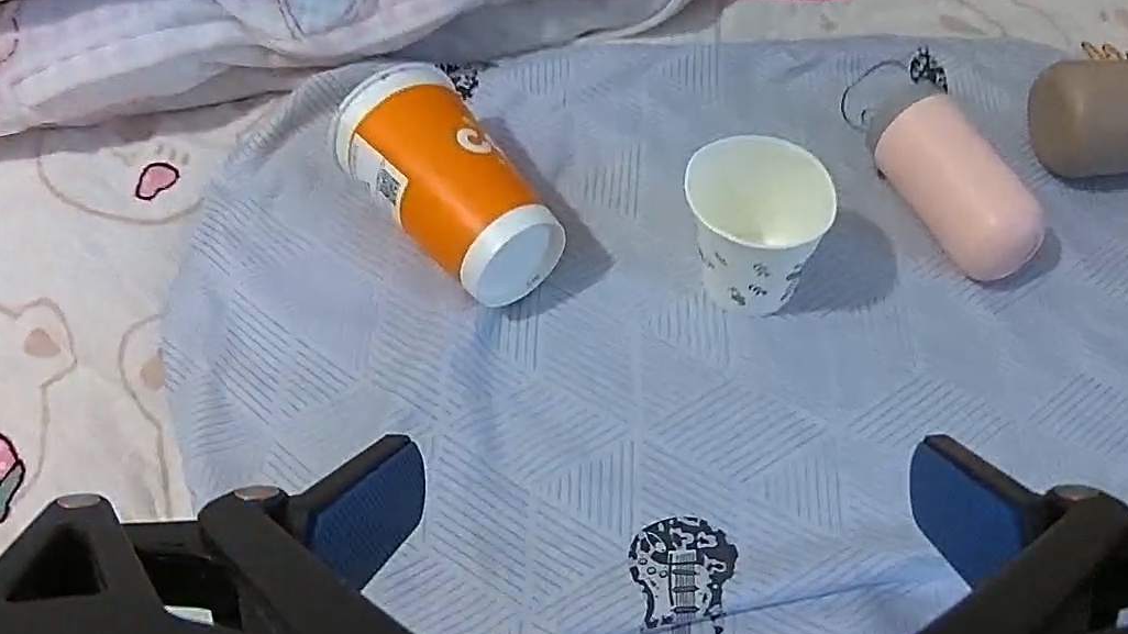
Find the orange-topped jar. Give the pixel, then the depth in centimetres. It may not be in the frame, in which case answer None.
None
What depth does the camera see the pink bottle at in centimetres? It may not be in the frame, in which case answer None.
43.2 cm.
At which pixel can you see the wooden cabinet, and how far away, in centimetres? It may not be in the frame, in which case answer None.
None
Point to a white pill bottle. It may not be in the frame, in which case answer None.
None
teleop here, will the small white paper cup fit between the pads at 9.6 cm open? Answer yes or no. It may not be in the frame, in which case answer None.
Yes.
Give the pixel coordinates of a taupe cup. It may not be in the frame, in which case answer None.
column 1109, row 115
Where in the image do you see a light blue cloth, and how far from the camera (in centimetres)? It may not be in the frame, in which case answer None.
column 759, row 434, 40.4 cm
